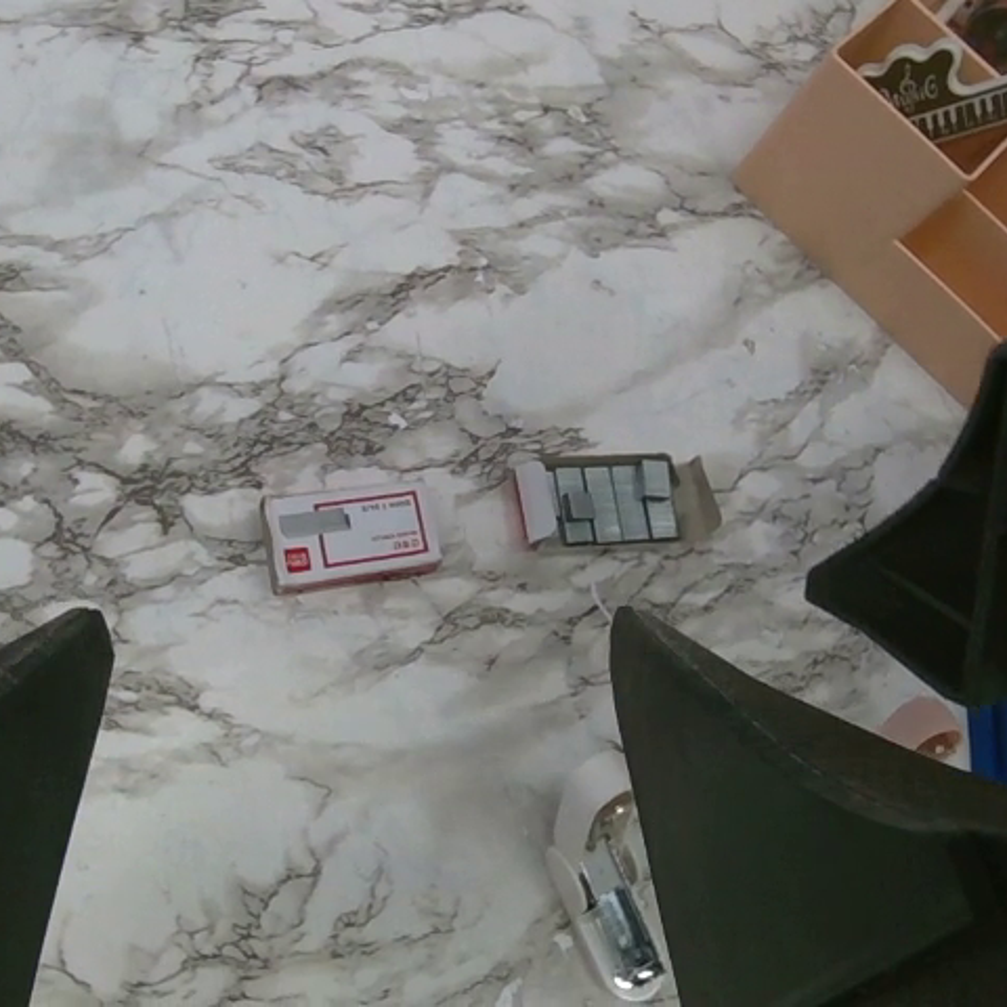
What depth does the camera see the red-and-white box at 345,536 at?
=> 365 mm
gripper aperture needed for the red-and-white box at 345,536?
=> 38 mm
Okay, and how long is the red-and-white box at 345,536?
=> 66 mm
